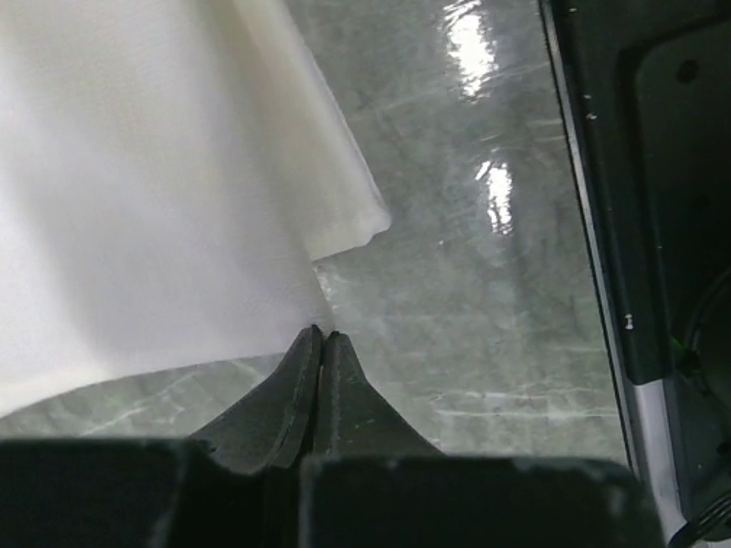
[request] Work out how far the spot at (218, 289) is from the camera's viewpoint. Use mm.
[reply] ~174 mm
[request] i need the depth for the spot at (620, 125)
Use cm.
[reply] ~17.4 cm
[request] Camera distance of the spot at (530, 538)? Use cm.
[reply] ~3.1 cm
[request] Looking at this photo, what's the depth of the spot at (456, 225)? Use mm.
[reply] ~186 mm
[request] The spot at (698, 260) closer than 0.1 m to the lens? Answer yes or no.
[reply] No
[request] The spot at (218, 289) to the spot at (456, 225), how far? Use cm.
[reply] ~7.8 cm
